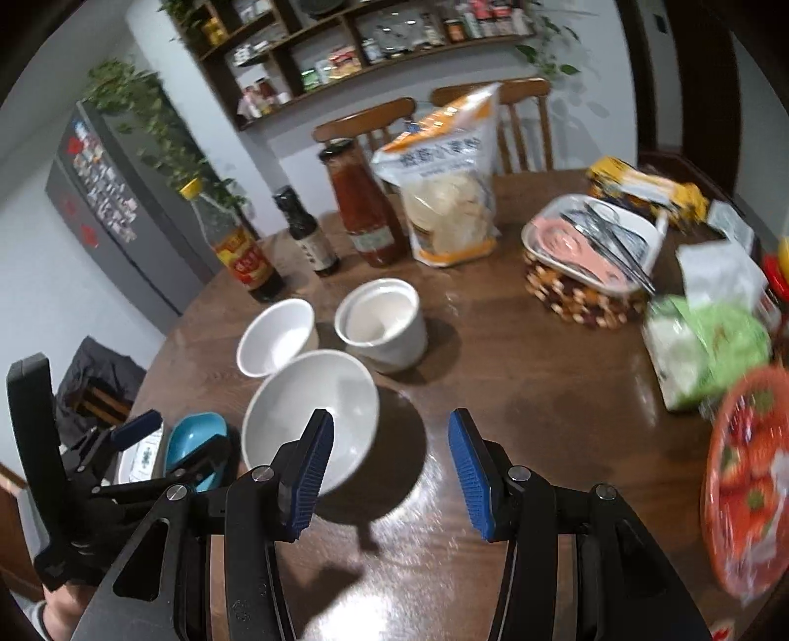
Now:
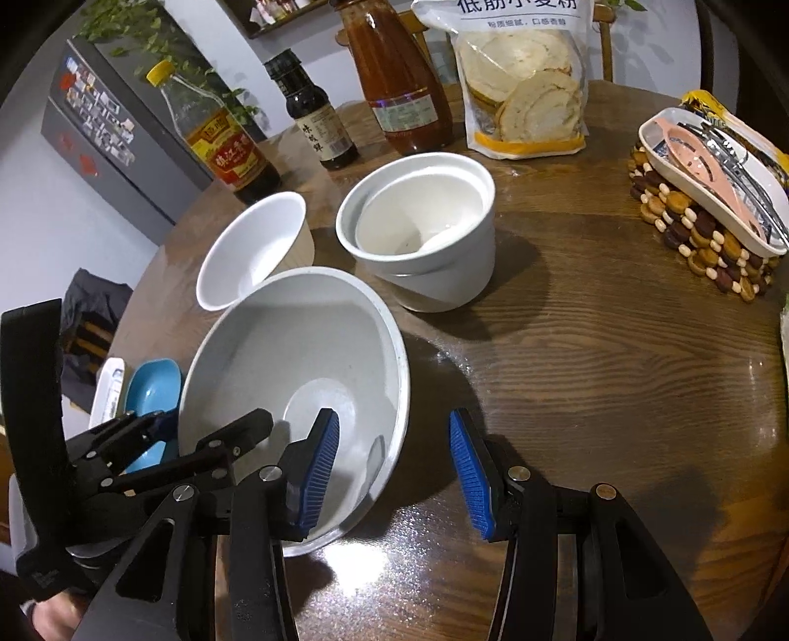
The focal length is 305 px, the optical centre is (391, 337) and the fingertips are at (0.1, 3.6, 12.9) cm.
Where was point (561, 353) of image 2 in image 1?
[470, 387]
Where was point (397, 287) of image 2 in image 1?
[372, 359]
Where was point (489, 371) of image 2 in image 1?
[428, 403]
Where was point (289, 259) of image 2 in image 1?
[307, 345]
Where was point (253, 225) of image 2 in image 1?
[274, 320]
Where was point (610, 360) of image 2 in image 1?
[506, 388]
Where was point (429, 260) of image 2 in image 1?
[388, 343]
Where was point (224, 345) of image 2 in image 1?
[267, 403]
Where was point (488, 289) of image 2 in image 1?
[424, 356]
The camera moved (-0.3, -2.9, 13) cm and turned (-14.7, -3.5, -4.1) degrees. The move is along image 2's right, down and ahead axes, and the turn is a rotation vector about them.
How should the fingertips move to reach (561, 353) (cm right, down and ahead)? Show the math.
Match in image 1: (470, 387)
Lens distortion: too large to triangulate
Depth by eye ≈ 14.5 cm
Right of the camera ≈ 9.1 cm
Down from the camera ≈ 0.8 cm
Offset = (right, down, depth) - fingertips = (9.1, 0.8, 14.5) - (0.1, 3.6, 12.9) = (9.0, -2.8, 1.6) cm
If I closed now, would that point be between the fingertips? no
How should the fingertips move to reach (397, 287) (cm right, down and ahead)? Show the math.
Match in image 1: (372, 359)
Lens distortion: small
With the camera's turn undone = (372, 359) rotated by (14.7, 3.5, 4.1) degrees = (392, 279)
Disparity in y = 279 - 287 = -8 px, too small to triangulate
Depth by eye ≈ 15.4 cm
Right of the camera = (x - centre x) · depth / focal length = (397 - 391) · 15.4 / 305 = 0.3 cm
Down from the camera = (y - centre y) · depth / focal length = (287 - 337) · 15.4 / 305 = -2.5 cm
Offset = (right, down, depth) - fingertips = (0.3, -2.5, 15.4) - (0.1, 3.6, 12.9) = (0.2, -6.1, 2.5) cm
If I closed now, would that point be between the fingertips? no
